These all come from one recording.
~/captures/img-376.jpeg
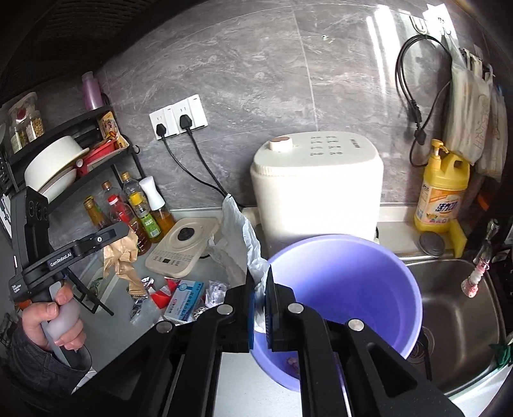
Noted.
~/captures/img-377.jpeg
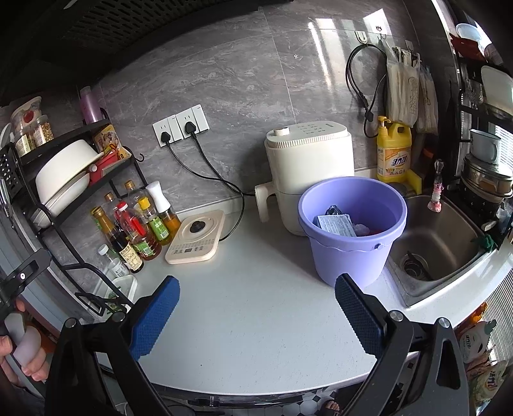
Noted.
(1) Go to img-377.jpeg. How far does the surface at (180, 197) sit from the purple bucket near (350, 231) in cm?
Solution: 57.8
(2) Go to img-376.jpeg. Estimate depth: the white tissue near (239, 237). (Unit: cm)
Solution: 13.5
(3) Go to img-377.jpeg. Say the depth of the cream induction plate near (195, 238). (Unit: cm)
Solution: 58.6
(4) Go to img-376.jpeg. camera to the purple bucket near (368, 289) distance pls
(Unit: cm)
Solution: 24.0
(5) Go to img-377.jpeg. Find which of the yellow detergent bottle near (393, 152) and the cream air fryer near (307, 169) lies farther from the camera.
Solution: yellow detergent bottle
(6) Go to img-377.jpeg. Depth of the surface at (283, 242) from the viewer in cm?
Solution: 51.3
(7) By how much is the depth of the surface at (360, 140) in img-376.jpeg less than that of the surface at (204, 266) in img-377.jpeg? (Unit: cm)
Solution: 24.2
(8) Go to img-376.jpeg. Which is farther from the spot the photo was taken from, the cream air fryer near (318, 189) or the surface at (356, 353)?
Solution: cream air fryer near (318, 189)
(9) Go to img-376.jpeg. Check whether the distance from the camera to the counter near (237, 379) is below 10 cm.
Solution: no
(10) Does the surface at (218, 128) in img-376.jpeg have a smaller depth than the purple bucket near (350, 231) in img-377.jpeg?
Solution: no
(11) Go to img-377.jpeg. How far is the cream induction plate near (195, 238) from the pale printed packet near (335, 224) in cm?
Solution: 41.1
